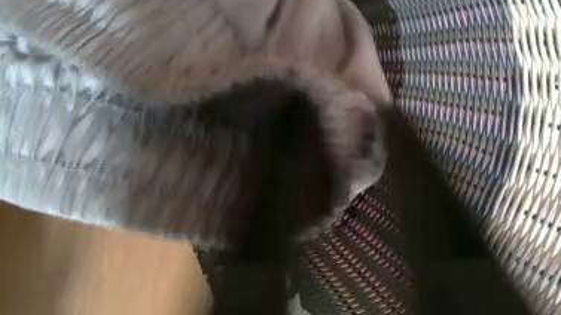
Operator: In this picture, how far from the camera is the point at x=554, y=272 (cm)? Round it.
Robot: 40 cm
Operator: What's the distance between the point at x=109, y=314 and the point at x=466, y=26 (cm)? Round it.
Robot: 55 cm
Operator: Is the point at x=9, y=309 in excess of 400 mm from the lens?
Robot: yes
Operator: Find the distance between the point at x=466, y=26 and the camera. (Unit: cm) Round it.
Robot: 46 cm
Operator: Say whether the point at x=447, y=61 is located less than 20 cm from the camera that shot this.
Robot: no
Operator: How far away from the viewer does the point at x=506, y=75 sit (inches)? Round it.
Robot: 17 in
